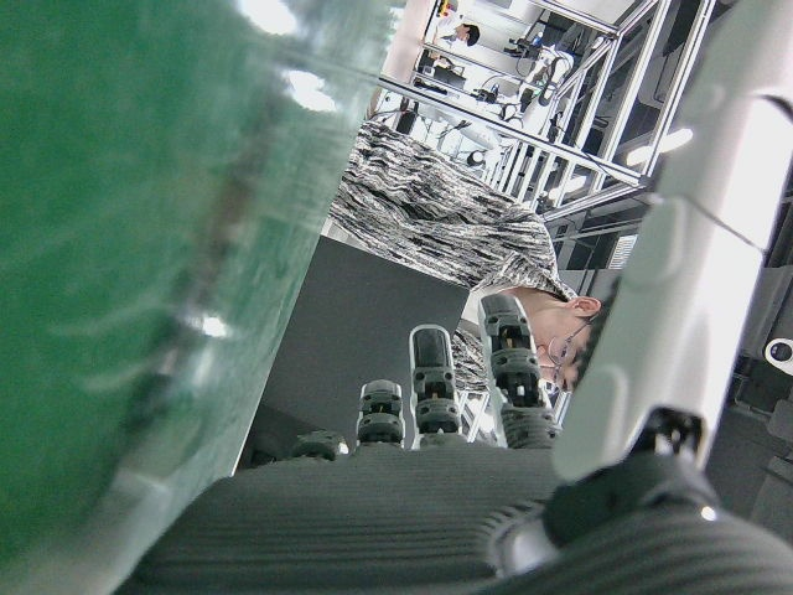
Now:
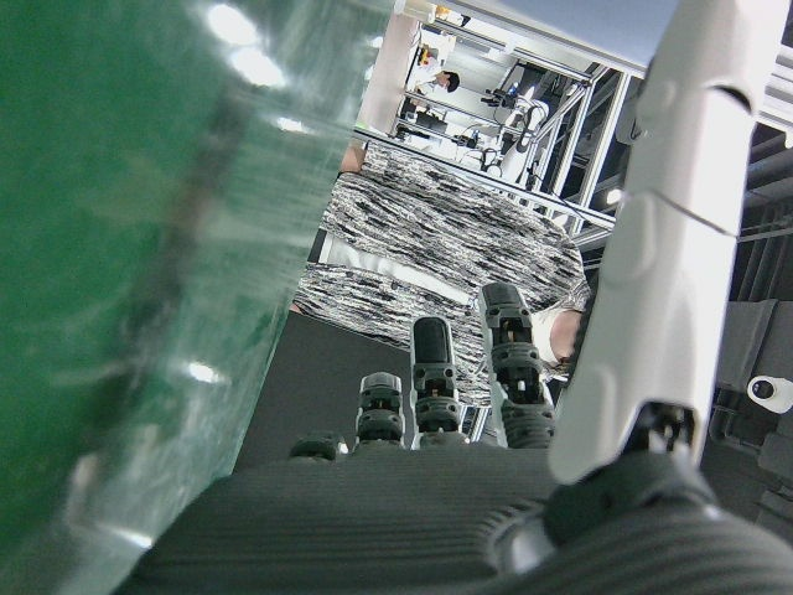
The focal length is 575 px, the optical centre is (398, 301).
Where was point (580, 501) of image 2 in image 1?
on the gripper
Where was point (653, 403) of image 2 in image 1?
moved
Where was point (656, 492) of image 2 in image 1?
on the gripper
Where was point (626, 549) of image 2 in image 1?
on the gripper
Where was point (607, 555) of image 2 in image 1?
on the gripper
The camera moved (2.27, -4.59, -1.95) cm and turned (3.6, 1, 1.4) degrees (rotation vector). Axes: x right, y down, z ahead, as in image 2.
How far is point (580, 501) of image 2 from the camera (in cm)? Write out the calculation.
Match in image 1: it moves with the camera, so can't triangulate
Depth by eye ≈ 9.1 cm
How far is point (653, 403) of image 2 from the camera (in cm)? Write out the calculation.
Match in image 1: it moved, so can't triangulate
Depth by eye ≈ 8.7 cm
